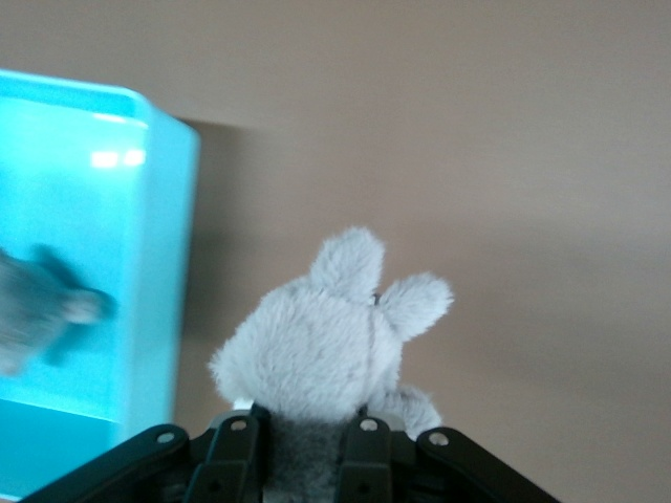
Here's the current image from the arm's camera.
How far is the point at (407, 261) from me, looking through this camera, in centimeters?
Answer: 36.0
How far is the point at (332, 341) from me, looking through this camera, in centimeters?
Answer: 13.3
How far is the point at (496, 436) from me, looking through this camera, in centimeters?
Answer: 37.9
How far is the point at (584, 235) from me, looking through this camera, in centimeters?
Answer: 34.5
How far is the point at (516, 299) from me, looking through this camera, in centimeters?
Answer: 35.8
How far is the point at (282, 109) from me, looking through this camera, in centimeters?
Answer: 34.7
